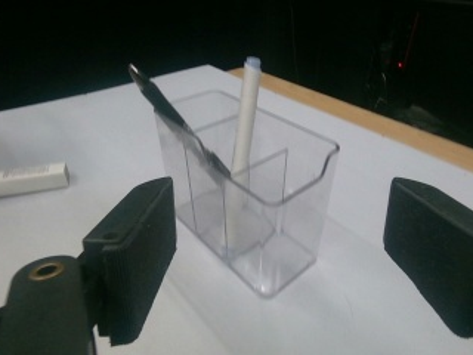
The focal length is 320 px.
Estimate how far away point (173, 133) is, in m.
0.222
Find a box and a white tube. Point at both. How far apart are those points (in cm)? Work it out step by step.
Box: at (253, 212), depth ~ 18.4 cm
White tube: at (22, 181), depth ~ 30.6 cm
Gap across the image ~ 21.9 cm
Depth gap = 30.6 - 18.4 = 12.2 cm
Total distance = sqrt(gap across the image**2 + depth gap**2) = sqrt(21.9**2 + 12.2**2) = 25.1 cm
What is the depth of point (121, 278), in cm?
6.3
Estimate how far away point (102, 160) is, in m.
0.367
